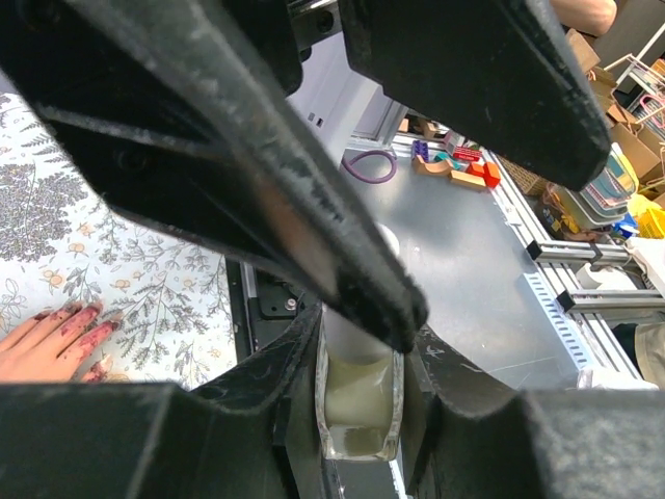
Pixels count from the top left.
Prompt: Compared with the small pale bottle at (360,399), is the spot at pixel (152,364) closer to the camera?
Response: no

Prompt: Compared with the spot at pixel (339,372), is the spot at pixel (183,424) closer to the camera?
Response: yes

Prompt: Compared with the spot at pixel (156,257), is the spot at pixel (182,202) closer to the camera?
Response: yes

Prompt: Compared with the spot at pixel (583,164), is the spot at pixel (375,50) closer to the camera?
Response: no

